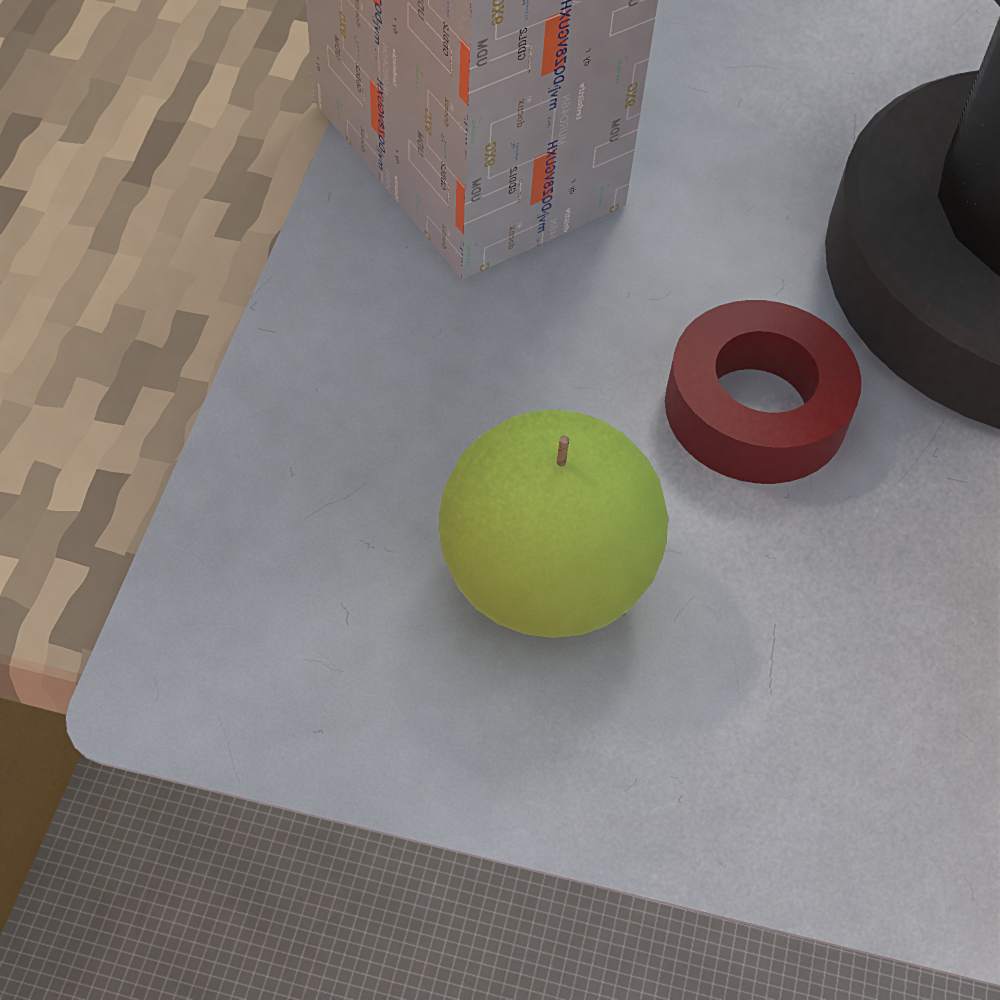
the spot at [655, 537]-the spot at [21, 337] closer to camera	the spot at [655, 537]
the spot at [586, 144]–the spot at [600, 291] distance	4.8 cm
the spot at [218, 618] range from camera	43.0 cm
